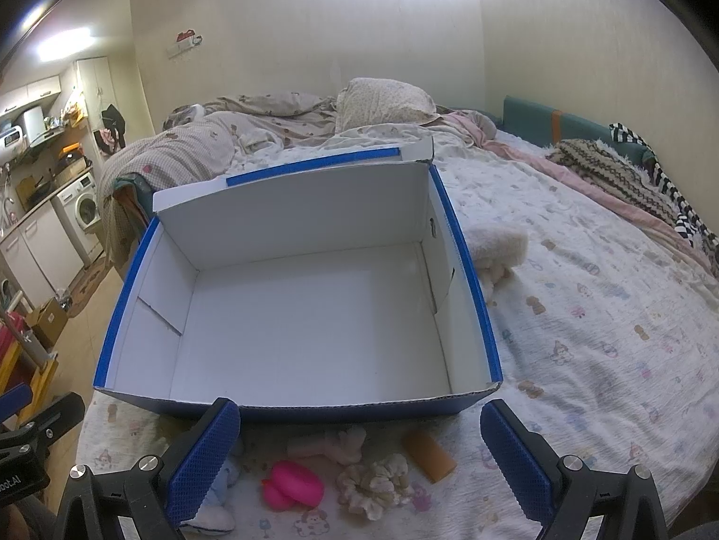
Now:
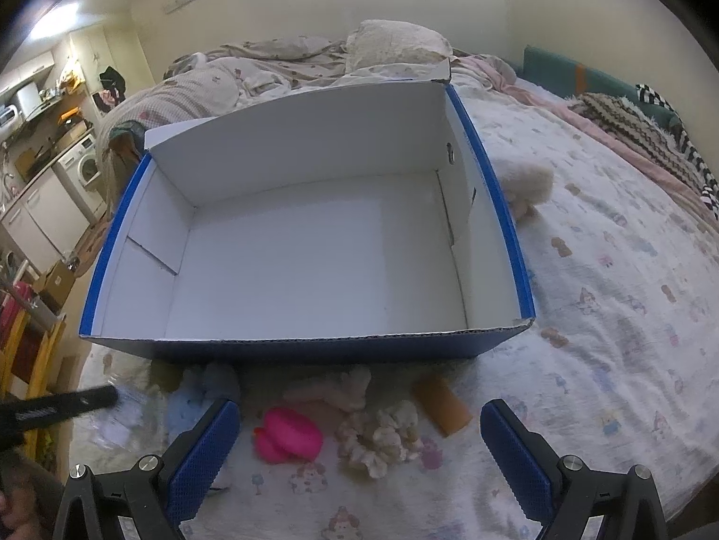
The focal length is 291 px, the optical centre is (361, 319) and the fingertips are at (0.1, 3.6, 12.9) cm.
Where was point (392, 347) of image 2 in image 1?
[385, 412]
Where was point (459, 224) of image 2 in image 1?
[441, 295]
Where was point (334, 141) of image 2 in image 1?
[327, 217]
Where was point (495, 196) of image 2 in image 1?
[470, 276]
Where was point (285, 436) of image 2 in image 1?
[290, 485]
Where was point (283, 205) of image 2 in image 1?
[281, 274]
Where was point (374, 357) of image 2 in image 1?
[367, 417]
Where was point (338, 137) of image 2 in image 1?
[331, 213]
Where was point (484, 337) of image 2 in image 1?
[462, 399]
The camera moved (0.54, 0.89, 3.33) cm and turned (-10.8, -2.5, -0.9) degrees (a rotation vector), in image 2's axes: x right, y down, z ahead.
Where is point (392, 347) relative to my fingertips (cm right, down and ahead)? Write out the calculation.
In image 1: (385, 412)
Lens distortion: small
Corrected for the turn = (385, 412) rotated by (10.8, 2.5, 0.9) degrees = (396, 355)
Shift in y = 355 - 347 = 8 px, too small to triangulate
Estimated depth ~ 16.0 cm
Right of the camera = (x - centre x) * depth / focal length = (392 - 361) * 16.0 / 291 = 1.7 cm
Down from the camera = (y - centre y) * depth / focal length = (347 - 319) * 16.0 / 291 = 1.5 cm
From the fingertips = (right, down, depth) - fingertips = (1.7, 1.5, 16.0) - (0.1, 3.6, 12.9) = (1.6, -2.1, 3.1) cm
If I closed now, would that point be between the fingertips? no
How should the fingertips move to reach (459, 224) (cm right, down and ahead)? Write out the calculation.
In image 1: (441, 295)
Lens distortion: too large to triangulate
Estimated depth ~ 24.7 cm
Right of the camera ~ 9.0 cm
Down from the camera ~ -8.7 cm
From the fingertips = (right, down, depth) - fingertips = (9.0, -8.7, 24.7) - (0.1, 3.6, 12.9) = (8.9, -12.3, 11.8) cm
If I closed now, would that point be between the fingertips? no
